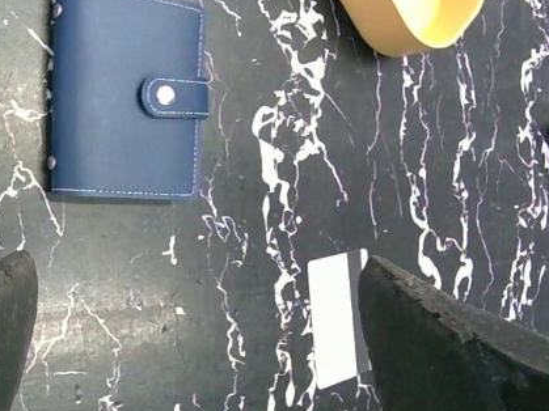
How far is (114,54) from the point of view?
0.266 m

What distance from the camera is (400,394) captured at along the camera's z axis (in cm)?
12.2

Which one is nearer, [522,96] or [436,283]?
[436,283]

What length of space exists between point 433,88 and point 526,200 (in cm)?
15.2

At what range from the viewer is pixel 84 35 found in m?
0.259

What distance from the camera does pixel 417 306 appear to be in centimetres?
11.3

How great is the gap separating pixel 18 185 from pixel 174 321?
113 millimetres

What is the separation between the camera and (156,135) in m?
0.282

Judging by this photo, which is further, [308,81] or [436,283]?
[436,283]

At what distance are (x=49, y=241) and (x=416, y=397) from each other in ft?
0.683

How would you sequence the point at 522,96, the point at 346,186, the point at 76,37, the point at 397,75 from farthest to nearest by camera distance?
the point at 522,96
the point at 397,75
the point at 346,186
the point at 76,37

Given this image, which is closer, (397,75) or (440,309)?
(440,309)

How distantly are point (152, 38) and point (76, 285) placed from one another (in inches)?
5.15

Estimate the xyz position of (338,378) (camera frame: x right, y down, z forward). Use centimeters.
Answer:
(4.2, 11.6, 38.9)

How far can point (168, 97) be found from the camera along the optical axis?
0.924 ft

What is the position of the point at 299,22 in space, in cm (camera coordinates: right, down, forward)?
(1.5, -11.6, 36.4)

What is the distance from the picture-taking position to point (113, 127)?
268mm

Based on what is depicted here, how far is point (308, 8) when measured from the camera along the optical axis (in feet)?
1.206

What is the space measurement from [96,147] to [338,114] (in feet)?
0.587

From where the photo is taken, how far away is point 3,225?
255mm

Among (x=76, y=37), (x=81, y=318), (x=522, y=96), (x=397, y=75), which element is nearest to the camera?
(x=76, y=37)

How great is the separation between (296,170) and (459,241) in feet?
0.566

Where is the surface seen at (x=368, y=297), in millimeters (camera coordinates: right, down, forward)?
(23, 23, 144)
